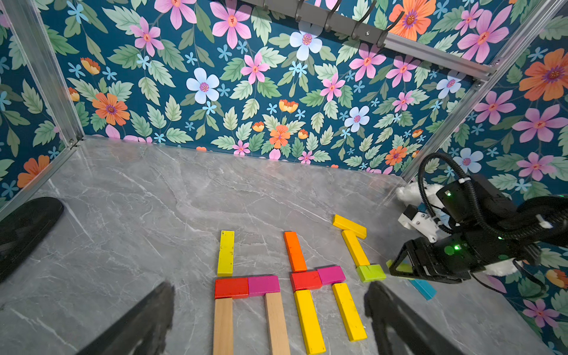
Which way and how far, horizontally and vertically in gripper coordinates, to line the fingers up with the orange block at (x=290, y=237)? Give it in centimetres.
3.9 cm to the right and 24.0 cm down
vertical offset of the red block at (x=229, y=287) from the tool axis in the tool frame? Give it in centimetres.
23.8 cm down
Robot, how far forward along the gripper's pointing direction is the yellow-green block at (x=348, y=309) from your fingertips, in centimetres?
17.3 cm
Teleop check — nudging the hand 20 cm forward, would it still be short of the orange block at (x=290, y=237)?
yes
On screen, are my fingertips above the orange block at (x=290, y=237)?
no
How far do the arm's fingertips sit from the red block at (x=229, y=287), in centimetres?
30.6 cm
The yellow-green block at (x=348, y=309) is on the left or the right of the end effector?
right
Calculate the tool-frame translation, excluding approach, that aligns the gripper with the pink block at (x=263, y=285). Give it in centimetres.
2.1 cm to the left and 25.2 cm down
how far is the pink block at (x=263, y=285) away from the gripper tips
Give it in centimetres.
31.5 cm
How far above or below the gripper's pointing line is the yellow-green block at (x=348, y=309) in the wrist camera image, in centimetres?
29.8 cm down
